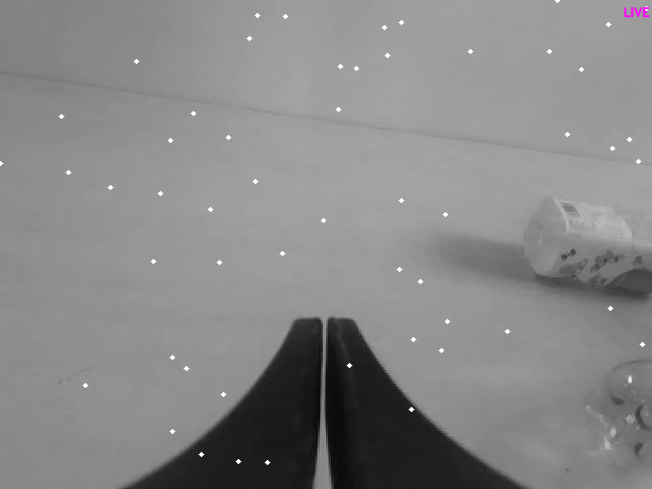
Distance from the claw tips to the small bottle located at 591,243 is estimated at 0.385 meters.
